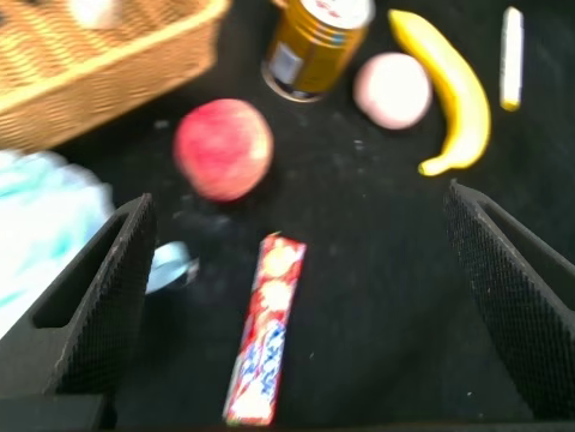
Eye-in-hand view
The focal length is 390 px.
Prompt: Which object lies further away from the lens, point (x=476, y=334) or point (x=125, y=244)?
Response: Point (x=476, y=334).

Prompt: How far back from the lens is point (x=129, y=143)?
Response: 0.297 metres.

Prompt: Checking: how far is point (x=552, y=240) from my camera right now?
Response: 0.403 metres.

